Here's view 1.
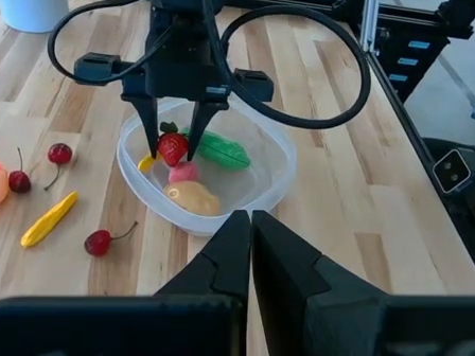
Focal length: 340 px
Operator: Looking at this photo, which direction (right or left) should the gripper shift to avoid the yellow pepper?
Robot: right
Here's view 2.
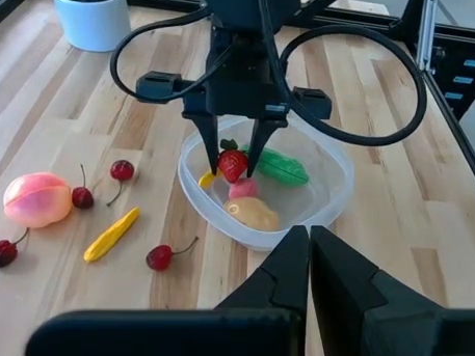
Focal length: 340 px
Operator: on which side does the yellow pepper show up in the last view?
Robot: left
